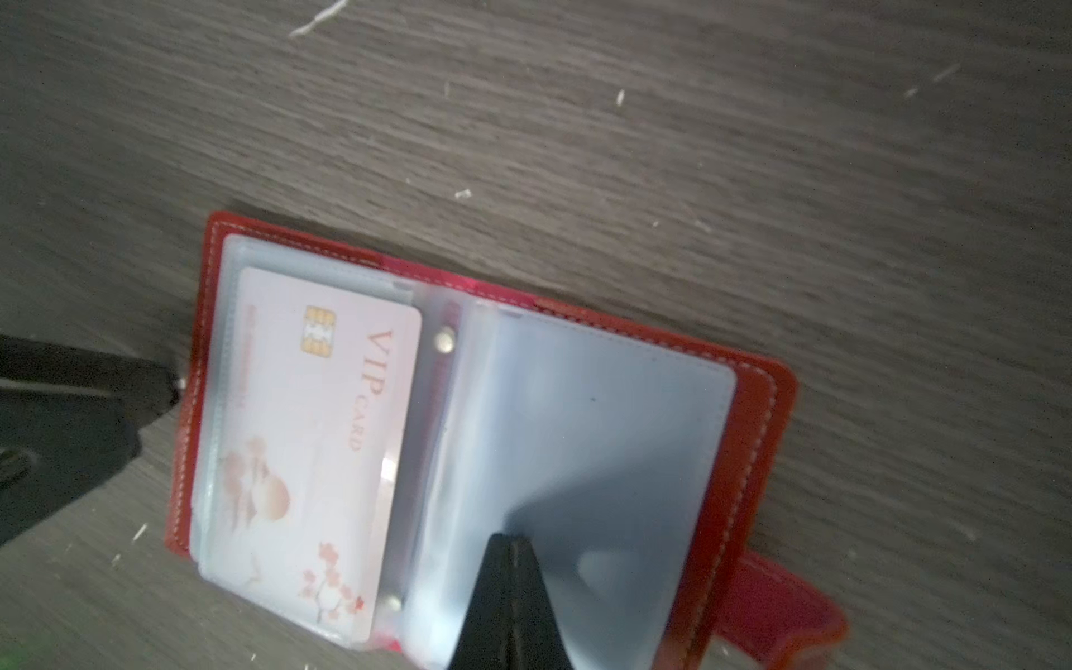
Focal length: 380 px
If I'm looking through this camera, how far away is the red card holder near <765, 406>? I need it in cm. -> 8.2 centimeters
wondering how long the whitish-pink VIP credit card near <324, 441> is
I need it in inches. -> 3.5 inches
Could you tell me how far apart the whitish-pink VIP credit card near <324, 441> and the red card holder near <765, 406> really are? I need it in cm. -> 10.6 centimeters
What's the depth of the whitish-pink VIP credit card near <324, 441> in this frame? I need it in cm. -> 9.8 centimeters
